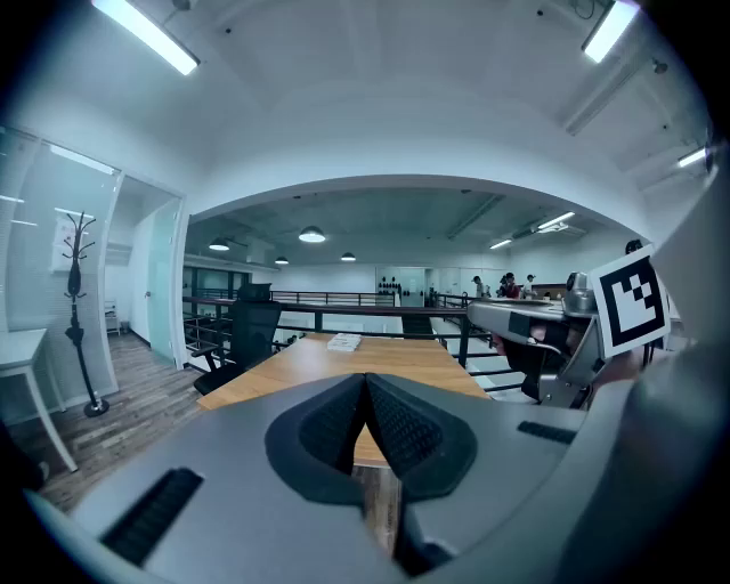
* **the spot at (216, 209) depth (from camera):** 1.84m.
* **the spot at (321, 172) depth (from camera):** 1.60m.
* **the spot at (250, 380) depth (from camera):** 0.63m.
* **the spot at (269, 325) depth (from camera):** 1.39m.
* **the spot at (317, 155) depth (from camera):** 1.61m.
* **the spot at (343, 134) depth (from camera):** 1.58m.
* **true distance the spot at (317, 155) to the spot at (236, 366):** 2.39m.
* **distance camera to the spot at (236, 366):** 1.37m.
